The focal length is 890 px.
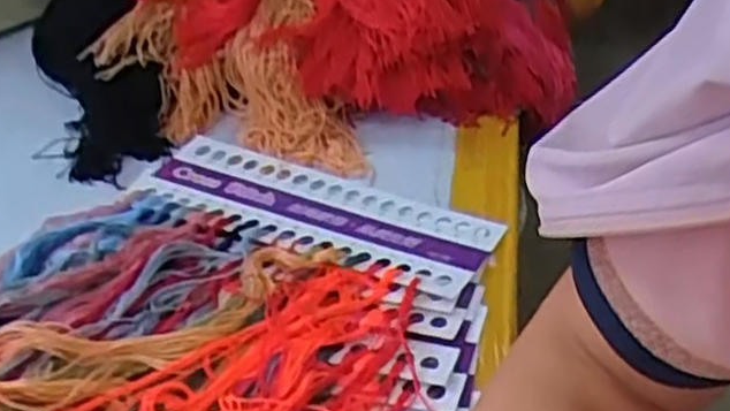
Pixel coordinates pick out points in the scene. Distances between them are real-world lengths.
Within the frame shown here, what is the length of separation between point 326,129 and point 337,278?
0.172 metres

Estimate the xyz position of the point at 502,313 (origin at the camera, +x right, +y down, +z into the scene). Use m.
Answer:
(0.078, 0.062, 0.498)

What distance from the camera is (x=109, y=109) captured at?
27.11 inches

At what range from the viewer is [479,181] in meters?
0.606

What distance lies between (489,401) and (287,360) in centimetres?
15.4

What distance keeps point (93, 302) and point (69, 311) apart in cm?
1.5

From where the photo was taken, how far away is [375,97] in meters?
0.653

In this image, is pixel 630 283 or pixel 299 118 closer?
pixel 630 283

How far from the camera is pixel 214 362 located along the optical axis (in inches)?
18.36

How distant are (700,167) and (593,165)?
0.051 metres

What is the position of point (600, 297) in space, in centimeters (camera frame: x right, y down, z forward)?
(8.2, 3.2, 30.3)

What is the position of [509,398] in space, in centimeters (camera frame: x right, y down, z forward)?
(5.5, 7.3, 33.0)

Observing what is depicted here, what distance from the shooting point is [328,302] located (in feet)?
1.647

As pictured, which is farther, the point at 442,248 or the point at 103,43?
the point at 103,43

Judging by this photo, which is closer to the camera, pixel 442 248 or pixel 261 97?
pixel 442 248

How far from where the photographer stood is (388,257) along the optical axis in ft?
1.766

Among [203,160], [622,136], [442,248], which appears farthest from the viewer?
[203,160]

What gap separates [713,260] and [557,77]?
0.457 metres

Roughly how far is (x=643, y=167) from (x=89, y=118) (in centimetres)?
52.6

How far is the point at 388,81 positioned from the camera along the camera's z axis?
0.648 meters

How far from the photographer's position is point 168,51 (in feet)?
2.282

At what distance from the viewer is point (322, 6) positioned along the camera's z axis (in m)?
0.663

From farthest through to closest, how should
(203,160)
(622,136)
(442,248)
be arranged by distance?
(203,160) > (442,248) > (622,136)
